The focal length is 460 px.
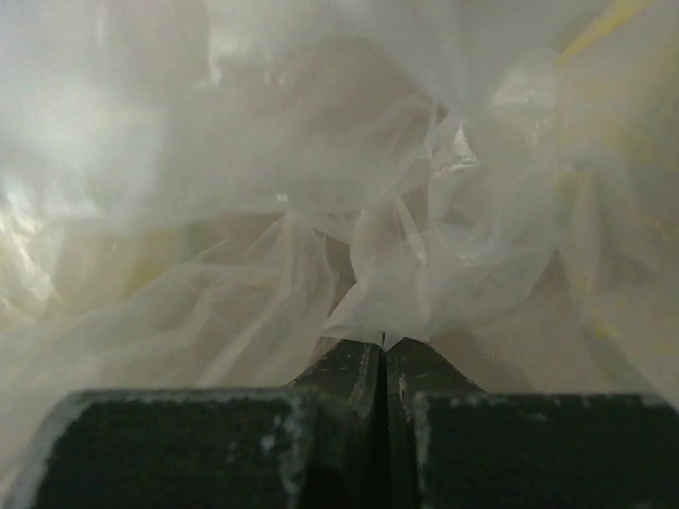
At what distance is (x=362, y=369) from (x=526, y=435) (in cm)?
5.7

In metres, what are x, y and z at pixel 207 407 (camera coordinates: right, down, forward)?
(-0.010, 0.011, 0.035)

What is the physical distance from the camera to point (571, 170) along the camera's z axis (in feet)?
0.536

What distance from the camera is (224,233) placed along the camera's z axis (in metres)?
0.195

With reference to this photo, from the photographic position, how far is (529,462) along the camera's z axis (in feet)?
0.099

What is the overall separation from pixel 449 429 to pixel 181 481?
0.062ft

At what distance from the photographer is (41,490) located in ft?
0.108

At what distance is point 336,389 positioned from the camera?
3.02 inches

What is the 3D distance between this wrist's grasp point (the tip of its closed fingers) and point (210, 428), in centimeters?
11.7

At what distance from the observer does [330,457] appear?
37mm

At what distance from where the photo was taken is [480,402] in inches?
1.32

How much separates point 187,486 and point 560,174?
16.8 cm

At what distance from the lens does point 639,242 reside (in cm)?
16.3

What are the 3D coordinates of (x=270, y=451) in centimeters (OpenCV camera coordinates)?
(-0.5, 1.4, 3.3)

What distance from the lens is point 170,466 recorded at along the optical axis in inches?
1.29

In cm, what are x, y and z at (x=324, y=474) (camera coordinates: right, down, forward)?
(-0.1, 1.7, 3.6)

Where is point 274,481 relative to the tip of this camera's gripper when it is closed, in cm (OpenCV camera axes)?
(-1.9, -0.2, -11.7)
